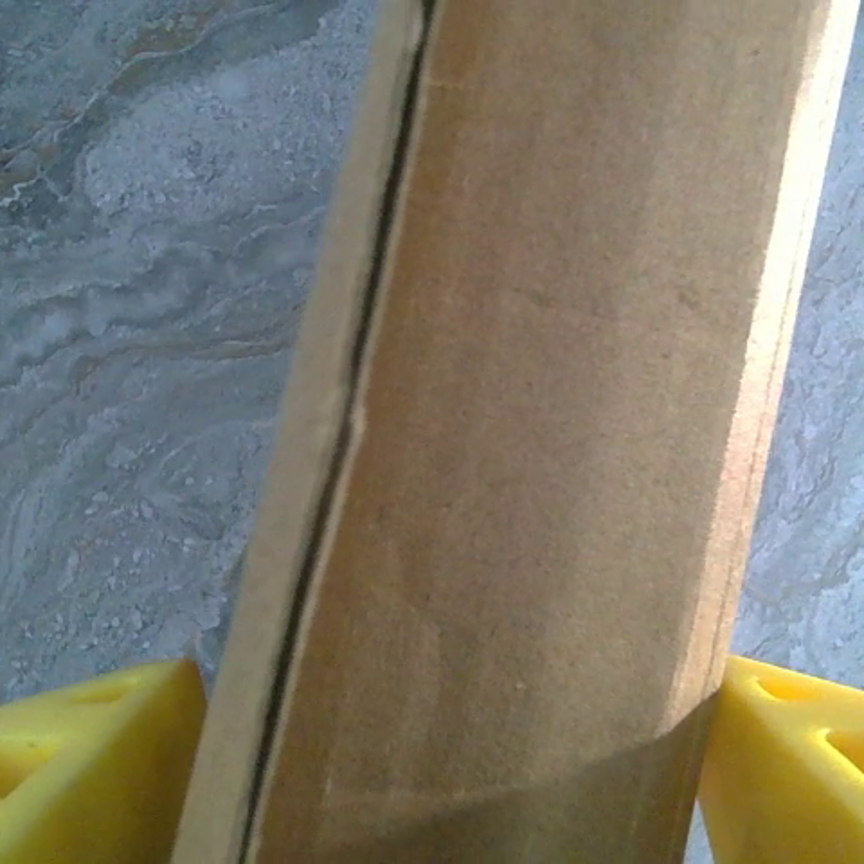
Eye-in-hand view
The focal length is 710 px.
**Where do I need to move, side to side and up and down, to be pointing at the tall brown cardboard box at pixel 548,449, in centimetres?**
1.1 centimeters to the right and 3.8 centimeters up in the gripper's frame.

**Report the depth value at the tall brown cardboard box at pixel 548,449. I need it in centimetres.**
7.5 centimeters from the camera.

